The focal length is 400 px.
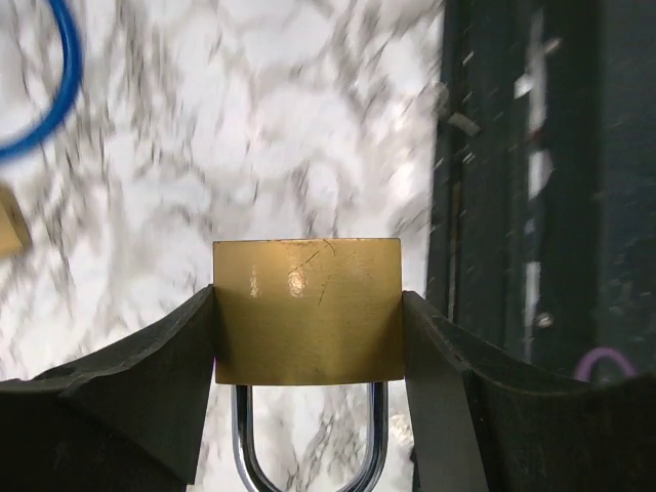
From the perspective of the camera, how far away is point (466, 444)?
0.077 metres

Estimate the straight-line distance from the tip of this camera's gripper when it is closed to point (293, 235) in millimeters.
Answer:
188

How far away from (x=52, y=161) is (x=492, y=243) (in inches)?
14.66

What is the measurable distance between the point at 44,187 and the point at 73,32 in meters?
0.128

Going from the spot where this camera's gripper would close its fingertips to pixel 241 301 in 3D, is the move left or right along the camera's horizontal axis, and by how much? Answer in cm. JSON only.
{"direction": "left", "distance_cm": 2.4}

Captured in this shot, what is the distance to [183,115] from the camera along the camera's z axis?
1.090 ft

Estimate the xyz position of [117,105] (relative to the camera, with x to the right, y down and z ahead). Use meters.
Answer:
(-0.177, -0.121, 0.329)

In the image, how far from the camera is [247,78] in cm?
33.6

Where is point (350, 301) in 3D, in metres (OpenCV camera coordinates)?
(0.006, 0.017, 0.135)

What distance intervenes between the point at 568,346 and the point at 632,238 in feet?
0.368

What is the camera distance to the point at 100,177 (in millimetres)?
326

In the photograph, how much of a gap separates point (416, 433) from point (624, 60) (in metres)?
0.402

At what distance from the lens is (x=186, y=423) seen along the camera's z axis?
103 millimetres

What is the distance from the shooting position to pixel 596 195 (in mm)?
347

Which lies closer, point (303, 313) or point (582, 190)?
point (303, 313)

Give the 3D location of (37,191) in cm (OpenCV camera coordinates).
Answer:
(-23.9, -4.9, 32.3)

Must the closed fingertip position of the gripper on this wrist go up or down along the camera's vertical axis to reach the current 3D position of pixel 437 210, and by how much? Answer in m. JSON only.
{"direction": "up", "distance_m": 0.053}

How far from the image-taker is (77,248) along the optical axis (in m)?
0.323

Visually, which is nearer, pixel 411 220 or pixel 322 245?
pixel 322 245

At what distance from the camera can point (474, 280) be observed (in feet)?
1.120

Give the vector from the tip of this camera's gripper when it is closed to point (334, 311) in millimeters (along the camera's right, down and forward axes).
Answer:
(8, 1, -15)

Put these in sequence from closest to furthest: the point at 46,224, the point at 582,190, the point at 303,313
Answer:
the point at 303,313, the point at 46,224, the point at 582,190

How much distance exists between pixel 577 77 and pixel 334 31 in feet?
0.714

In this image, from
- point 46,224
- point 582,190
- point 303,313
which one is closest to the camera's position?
point 303,313

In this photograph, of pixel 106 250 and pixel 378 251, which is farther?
pixel 106 250

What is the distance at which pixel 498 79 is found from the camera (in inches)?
13.75

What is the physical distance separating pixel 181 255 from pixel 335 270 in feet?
0.749
